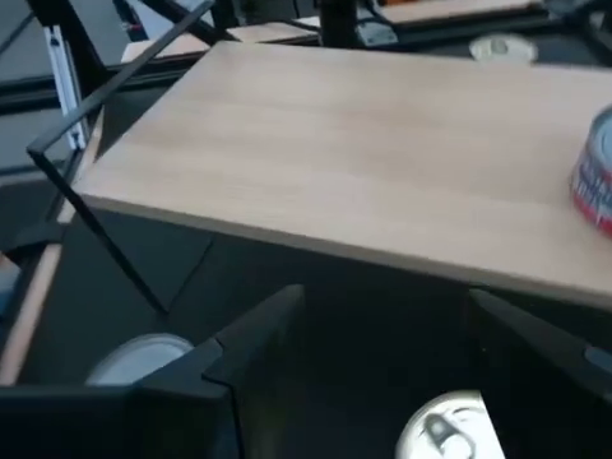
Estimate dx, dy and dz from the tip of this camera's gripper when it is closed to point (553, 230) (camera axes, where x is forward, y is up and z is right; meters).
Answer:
(0.083, 0.019, 0.100)

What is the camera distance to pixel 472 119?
0.837 ft

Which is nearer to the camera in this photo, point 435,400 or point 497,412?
point 497,412

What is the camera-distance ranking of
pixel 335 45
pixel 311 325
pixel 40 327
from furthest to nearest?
pixel 335 45 > pixel 40 327 > pixel 311 325

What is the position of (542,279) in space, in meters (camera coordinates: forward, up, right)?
(0.175, -0.023, 0.106)

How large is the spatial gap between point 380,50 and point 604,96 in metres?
0.404

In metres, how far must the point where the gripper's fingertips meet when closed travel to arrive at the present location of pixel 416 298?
0.249

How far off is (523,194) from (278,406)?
0.601 ft

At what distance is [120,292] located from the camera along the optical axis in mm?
394

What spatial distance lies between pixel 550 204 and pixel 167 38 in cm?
27.9

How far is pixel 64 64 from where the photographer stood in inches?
21.93

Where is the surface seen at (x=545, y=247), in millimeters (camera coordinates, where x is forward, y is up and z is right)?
(185, -9, 114)

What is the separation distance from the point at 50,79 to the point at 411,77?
0.593 metres

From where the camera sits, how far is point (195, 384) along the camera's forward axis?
0.059 meters

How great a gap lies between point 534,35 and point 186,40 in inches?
21.75

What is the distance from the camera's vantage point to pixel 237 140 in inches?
10.72

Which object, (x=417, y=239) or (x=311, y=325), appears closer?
(x=417, y=239)

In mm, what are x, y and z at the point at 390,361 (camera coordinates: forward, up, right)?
(311, -101, 66)

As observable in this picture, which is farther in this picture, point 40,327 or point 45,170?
point 40,327

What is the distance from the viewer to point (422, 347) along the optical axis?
314mm

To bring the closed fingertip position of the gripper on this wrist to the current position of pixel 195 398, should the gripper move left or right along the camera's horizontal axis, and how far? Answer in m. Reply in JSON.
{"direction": "left", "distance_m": 0.034}

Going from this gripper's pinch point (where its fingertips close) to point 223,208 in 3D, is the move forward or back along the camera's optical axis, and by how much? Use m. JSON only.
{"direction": "forward", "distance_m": 0.126}

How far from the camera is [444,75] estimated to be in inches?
11.53

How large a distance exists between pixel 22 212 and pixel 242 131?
349 mm

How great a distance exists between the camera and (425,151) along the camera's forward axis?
0.790ft

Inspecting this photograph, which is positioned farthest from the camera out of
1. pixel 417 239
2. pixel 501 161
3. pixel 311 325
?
pixel 311 325

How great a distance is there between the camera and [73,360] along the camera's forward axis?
35.6 cm
